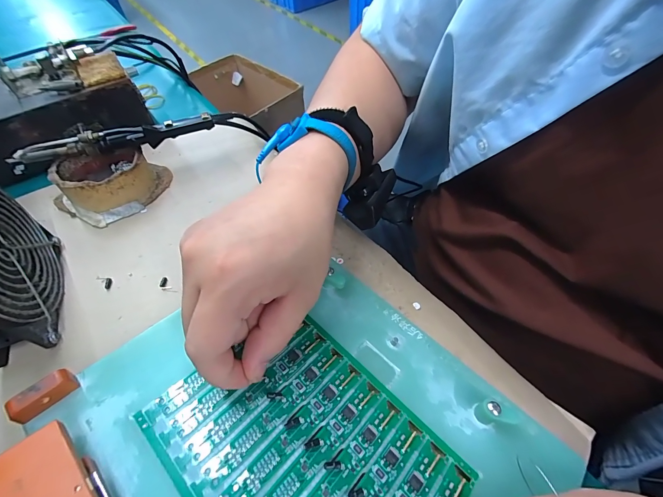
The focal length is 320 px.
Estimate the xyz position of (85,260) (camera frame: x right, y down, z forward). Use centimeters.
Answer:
(-23.1, 1.1, 29.6)

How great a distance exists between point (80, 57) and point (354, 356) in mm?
445

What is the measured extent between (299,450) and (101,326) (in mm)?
194

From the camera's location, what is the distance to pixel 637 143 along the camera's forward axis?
172 millimetres

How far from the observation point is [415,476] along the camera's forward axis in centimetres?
17.9

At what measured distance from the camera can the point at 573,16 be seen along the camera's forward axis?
0.170 meters

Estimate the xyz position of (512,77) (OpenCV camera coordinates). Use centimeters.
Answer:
(11.8, -11.1, 20.6)

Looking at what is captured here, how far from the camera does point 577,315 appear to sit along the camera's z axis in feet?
0.800

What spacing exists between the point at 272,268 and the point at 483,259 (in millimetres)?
213

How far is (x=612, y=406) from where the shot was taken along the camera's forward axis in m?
0.270

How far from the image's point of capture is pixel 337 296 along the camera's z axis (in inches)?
9.86

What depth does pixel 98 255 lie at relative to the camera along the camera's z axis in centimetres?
29.7

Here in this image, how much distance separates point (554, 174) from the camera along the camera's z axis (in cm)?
21.4

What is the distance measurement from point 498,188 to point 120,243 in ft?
1.133

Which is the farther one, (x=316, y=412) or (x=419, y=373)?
(x=419, y=373)

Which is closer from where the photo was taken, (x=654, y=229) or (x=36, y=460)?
(x=36, y=460)

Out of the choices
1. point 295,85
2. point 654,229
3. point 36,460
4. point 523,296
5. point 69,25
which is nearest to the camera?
point 36,460

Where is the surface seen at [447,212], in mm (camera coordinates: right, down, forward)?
(123, -38, 334)

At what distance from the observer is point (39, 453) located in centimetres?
15.3

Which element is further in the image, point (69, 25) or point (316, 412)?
point (69, 25)

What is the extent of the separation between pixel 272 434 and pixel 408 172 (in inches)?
14.91

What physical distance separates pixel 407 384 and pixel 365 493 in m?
0.068

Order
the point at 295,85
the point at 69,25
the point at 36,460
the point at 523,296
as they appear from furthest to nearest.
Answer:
the point at 295,85 > the point at 69,25 > the point at 523,296 > the point at 36,460
